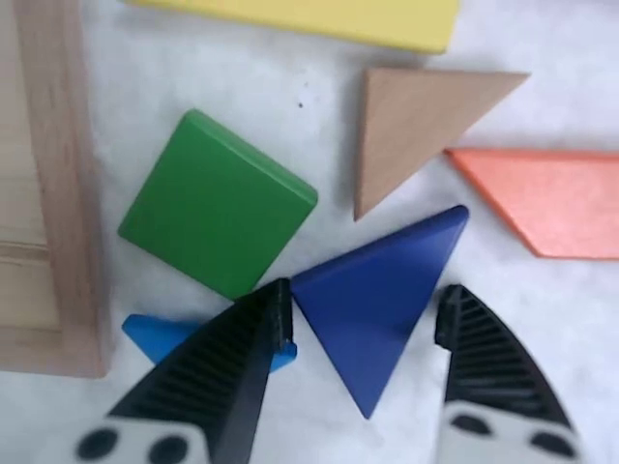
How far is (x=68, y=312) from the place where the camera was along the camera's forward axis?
0.391 ft

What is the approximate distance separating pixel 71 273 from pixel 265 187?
0.191 ft

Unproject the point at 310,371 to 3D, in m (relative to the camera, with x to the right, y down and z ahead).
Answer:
(0.002, 0.043, 0.130)

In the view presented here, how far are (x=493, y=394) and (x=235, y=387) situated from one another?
1.96 inches

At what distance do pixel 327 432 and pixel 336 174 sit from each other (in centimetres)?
8.3

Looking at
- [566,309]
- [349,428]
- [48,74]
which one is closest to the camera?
[48,74]

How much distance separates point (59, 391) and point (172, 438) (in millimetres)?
89

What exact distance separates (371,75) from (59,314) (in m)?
0.101

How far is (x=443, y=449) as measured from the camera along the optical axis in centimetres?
6.9

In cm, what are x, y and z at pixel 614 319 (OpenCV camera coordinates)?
(8.3, 2.5, 11.7)

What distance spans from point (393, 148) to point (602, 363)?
0.087 m

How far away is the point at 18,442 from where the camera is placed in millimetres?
149

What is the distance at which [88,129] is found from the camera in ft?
0.343

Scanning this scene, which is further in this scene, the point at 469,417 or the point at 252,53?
the point at 252,53

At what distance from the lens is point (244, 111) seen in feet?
0.341

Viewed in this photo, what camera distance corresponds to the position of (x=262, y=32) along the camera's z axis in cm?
9.7

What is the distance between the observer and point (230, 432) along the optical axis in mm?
81

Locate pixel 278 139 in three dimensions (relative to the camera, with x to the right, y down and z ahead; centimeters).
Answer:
(-0.6, -2.1, 10.6)

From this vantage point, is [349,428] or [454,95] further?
[349,428]

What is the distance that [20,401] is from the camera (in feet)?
0.466

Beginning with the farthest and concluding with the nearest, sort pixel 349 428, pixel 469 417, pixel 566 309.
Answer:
1. pixel 349 428
2. pixel 566 309
3. pixel 469 417

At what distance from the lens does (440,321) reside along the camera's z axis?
110mm
